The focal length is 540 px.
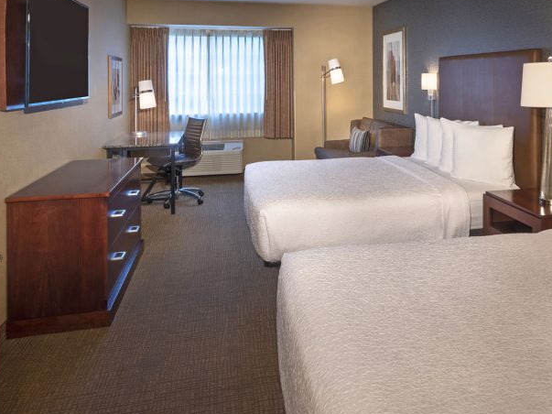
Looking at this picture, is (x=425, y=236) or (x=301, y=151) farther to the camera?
(x=301, y=151)

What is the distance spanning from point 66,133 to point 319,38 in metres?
4.47

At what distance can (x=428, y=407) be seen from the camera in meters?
1.25

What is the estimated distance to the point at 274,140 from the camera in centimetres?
845

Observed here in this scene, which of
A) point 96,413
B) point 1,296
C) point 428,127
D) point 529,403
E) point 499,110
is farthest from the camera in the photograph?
point 428,127

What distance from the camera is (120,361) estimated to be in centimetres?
294

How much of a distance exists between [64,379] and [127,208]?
1617 mm

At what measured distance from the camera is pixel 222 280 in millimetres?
4067

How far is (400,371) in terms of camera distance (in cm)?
141

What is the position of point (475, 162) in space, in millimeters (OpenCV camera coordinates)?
(1564, -349, 4110)

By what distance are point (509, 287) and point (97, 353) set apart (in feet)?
7.14

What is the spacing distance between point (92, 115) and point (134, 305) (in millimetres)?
2536

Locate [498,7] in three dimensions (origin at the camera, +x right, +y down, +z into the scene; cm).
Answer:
(187, -167, 439)

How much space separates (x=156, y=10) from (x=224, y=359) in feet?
19.7

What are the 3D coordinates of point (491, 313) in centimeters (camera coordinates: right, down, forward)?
(71, 35, 172)

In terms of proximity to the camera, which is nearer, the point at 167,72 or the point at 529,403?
the point at 529,403

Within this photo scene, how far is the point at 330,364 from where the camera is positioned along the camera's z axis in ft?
4.86

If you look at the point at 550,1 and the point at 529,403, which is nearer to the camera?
the point at 529,403

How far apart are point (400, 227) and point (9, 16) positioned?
8.84 ft

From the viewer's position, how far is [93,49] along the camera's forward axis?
5.64 m

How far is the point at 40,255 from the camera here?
3276 mm

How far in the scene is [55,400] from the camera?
259cm

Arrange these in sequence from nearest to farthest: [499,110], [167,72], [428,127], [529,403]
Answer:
[529,403]
[499,110]
[428,127]
[167,72]
